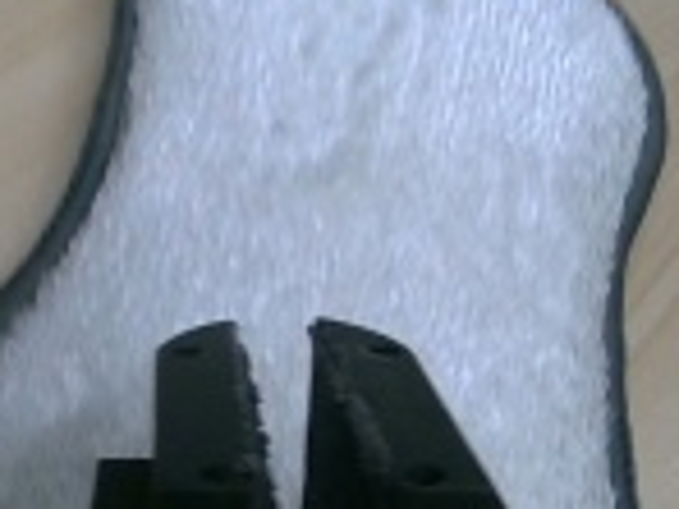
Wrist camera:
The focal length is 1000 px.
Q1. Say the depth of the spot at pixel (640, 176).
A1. 18.5 cm

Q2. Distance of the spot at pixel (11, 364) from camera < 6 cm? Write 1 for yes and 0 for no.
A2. 0

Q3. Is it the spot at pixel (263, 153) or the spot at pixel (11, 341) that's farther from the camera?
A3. The spot at pixel (263, 153)

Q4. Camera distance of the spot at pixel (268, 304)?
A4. 14.8 cm

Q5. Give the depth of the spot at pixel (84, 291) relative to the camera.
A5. 14.0 cm

